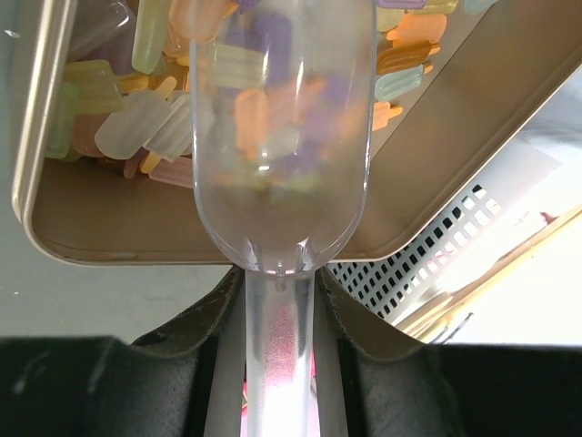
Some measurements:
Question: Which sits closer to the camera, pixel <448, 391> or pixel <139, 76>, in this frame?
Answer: Pixel <448, 391>.

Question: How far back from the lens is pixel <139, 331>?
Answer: 285 millimeters.

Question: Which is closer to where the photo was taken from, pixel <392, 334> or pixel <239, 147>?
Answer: Pixel <392, 334>.

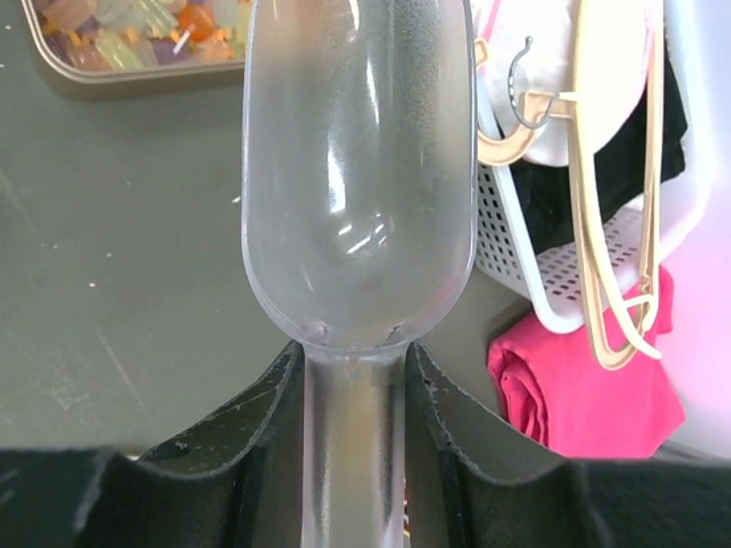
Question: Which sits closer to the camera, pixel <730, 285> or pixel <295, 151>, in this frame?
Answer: Pixel <295, 151>.

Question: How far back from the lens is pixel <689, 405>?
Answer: 643 millimeters.

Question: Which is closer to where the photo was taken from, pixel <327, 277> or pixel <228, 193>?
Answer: Pixel <327, 277>.

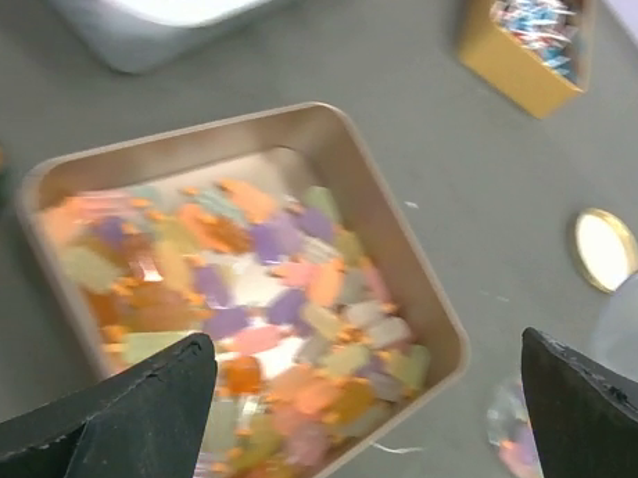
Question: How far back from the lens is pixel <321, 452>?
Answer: 284 millimeters.

